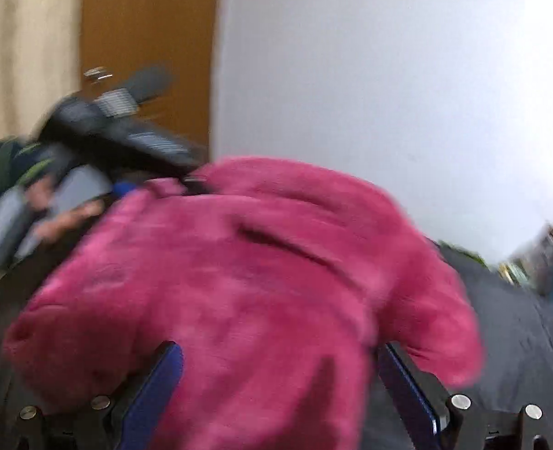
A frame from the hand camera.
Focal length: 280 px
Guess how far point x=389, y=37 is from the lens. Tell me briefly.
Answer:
Point x=389, y=37 has a depth from the camera of 106 centimetres.
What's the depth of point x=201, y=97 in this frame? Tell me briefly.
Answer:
Relative to the camera, point x=201, y=97 sits at a depth of 147 centimetres.
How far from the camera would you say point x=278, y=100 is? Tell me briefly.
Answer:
Seen from the camera, point x=278, y=100 lies at a depth of 141 centimetres.
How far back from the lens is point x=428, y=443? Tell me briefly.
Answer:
The range from the camera to point x=428, y=443 is 6 centimetres.
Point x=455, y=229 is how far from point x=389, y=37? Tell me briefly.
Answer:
The estimated distance from point x=455, y=229 to point x=389, y=37 is 111 centimetres.
